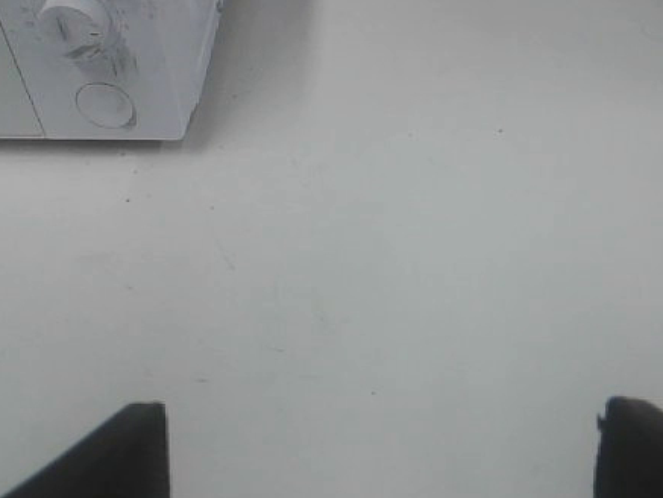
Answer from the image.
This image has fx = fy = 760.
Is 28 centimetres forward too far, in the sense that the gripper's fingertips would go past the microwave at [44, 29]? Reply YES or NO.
NO
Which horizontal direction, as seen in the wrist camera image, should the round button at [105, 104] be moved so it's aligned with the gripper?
right
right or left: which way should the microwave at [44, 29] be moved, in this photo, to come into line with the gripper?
right
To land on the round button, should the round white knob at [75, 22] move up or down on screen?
down
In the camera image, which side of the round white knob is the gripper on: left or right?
right
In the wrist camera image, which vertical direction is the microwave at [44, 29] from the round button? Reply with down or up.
up
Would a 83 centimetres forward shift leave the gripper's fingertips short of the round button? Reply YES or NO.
NO
